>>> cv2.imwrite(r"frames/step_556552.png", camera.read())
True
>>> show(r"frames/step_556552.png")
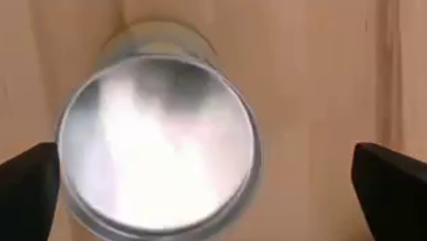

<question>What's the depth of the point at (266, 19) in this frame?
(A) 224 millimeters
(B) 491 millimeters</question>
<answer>(A)</answer>
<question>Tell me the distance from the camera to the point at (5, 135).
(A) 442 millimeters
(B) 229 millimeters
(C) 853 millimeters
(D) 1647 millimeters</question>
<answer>(B)</answer>
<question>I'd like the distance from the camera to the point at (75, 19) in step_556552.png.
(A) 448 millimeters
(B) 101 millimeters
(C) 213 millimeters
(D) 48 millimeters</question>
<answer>(C)</answer>
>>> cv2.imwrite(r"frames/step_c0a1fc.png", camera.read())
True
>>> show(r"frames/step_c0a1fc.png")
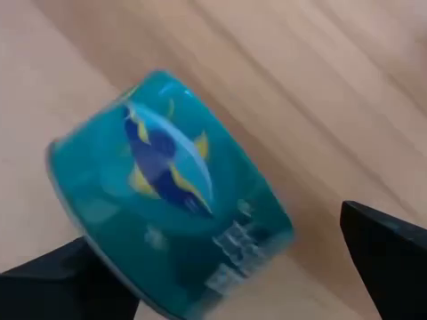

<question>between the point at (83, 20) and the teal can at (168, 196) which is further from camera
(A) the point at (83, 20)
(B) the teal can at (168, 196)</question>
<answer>(A)</answer>
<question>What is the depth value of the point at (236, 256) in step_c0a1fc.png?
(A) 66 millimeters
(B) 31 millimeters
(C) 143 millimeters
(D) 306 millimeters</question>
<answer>(A)</answer>
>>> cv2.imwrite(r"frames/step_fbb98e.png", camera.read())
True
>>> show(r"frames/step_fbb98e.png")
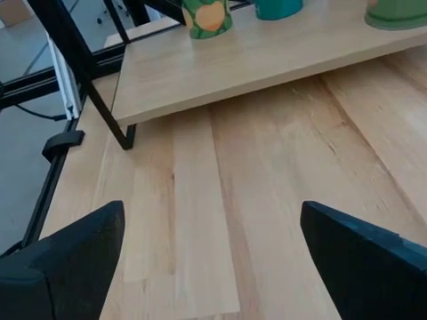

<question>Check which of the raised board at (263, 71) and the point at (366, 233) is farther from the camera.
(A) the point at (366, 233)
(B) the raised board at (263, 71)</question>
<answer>(B)</answer>
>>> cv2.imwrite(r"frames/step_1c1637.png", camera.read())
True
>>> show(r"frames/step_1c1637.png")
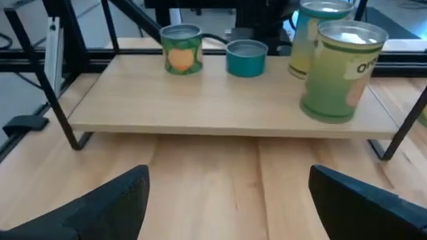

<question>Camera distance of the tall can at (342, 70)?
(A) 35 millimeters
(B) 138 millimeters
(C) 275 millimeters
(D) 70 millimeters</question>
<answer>(C)</answer>
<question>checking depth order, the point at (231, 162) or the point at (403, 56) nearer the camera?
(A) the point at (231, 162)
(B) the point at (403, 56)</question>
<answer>(A)</answer>
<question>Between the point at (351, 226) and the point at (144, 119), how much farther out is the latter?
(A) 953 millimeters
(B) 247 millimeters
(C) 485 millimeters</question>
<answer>(B)</answer>
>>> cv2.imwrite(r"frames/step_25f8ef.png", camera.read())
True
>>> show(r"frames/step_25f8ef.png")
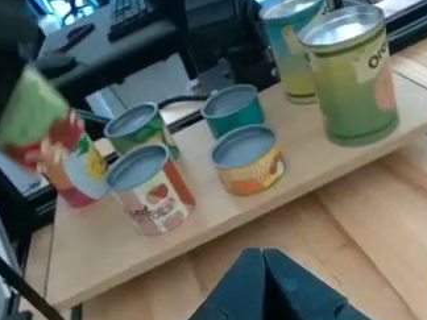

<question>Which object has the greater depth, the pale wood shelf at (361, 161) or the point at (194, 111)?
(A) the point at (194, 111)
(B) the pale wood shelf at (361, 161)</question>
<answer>(A)</answer>
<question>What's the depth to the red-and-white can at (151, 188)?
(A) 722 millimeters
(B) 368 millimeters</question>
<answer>(B)</answer>
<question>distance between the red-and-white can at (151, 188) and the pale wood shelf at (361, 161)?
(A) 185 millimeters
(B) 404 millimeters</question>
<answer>(A)</answer>
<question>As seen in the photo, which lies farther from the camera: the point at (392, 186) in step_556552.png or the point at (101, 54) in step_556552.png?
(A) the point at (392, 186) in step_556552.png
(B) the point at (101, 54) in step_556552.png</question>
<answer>(B)</answer>
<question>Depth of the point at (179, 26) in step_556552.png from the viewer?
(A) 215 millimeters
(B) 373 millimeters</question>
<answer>(A)</answer>
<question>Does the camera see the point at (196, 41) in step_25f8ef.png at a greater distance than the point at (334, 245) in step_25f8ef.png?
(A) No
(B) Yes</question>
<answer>(B)</answer>
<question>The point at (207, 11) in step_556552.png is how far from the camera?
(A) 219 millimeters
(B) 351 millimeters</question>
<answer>(A)</answer>
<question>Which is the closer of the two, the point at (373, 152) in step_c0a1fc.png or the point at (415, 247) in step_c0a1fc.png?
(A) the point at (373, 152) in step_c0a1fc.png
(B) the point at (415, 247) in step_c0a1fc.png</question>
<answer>(B)</answer>
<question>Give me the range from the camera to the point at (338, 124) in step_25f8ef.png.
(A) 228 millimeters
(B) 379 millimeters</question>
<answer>(B)</answer>
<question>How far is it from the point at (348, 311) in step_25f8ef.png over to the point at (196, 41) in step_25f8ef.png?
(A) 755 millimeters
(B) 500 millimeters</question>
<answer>(B)</answer>
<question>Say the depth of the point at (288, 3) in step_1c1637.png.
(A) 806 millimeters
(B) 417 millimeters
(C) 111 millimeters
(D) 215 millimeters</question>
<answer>(B)</answer>
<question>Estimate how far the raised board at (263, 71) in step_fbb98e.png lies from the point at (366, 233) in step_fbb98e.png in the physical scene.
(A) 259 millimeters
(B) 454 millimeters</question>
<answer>(A)</answer>
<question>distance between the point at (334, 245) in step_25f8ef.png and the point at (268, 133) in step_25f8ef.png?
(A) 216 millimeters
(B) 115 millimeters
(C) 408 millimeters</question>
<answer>(B)</answer>
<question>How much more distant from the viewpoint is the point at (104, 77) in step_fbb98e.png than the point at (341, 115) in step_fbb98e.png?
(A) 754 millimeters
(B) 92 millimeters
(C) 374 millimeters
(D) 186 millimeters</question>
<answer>(D)</answer>
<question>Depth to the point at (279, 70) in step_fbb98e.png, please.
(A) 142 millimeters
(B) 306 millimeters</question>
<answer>(B)</answer>
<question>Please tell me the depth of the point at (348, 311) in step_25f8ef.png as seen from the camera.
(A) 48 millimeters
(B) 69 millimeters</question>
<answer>(B)</answer>
